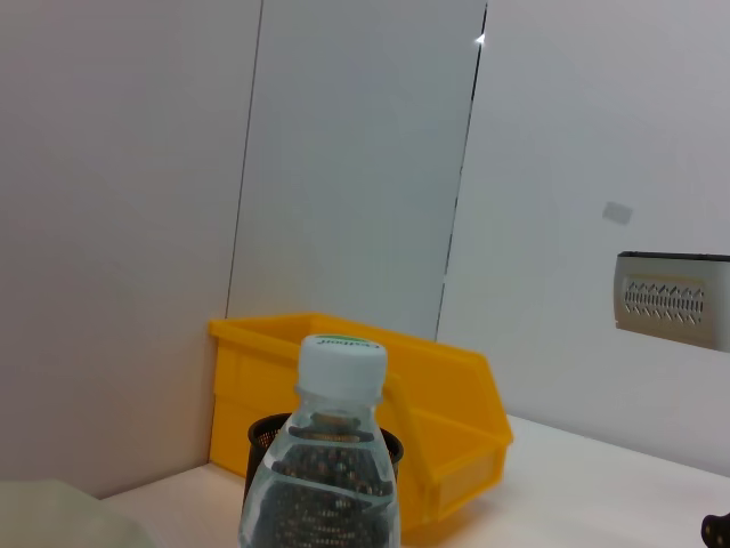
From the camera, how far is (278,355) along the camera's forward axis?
52.0cm

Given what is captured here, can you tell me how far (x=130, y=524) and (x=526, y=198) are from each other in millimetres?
633

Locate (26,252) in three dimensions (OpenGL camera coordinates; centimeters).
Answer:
(-19.6, 1.4, -41.6)

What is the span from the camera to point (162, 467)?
53.8 centimetres

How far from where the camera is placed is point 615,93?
31.27 inches

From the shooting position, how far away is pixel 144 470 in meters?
0.524

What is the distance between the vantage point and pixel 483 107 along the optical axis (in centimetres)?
87.6

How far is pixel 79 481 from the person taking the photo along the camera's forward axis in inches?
18.73

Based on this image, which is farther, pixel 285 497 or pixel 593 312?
pixel 593 312

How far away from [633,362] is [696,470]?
0.129 metres

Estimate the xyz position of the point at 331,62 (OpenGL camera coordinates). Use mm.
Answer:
(-24, 195, -634)

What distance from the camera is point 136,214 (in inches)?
18.78

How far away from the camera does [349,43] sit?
2.142ft

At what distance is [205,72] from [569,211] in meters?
0.486

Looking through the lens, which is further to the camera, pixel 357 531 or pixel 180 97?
pixel 180 97

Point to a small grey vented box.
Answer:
[673, 300]

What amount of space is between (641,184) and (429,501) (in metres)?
0.494
